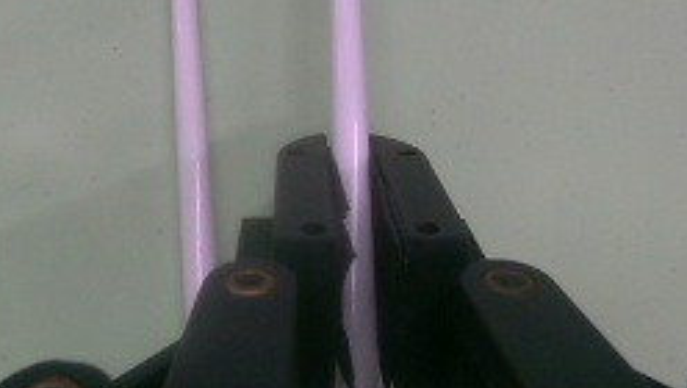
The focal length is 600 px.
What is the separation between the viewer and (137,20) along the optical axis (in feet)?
0.386

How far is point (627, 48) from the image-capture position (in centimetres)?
14.9

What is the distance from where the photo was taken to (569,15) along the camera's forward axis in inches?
5.80

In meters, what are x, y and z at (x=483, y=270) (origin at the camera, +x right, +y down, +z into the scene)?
(0.017, 0.009, 0.076)

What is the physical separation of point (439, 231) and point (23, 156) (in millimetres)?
76

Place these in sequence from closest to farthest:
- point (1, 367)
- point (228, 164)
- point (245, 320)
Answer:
point (245, 320) → point (1, 367) → point (228, 164)

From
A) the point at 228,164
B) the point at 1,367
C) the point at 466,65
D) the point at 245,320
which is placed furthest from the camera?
the point at 466,65

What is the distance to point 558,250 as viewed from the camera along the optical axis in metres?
0.127

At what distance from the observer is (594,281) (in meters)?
0.127

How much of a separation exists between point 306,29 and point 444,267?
7.1 centimetres

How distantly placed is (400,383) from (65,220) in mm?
64

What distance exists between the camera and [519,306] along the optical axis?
7.0 centimetres

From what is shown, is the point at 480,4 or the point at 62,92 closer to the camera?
the point at 62,92

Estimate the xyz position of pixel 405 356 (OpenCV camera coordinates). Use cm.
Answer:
(0.8, 2.0, 7.9)

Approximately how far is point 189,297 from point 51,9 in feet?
0.210

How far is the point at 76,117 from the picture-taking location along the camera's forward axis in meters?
0.109

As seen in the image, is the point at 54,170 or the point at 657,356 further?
the point at 657,356

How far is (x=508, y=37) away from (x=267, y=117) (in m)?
0.061

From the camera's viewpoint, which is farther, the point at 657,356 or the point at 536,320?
the point at 657,356

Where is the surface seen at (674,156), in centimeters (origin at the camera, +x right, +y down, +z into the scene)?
(7.4, -0.9, 14.2)

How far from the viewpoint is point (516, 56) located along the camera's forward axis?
139 millimetres

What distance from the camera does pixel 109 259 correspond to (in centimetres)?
10.3

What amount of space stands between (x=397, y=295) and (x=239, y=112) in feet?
0.186
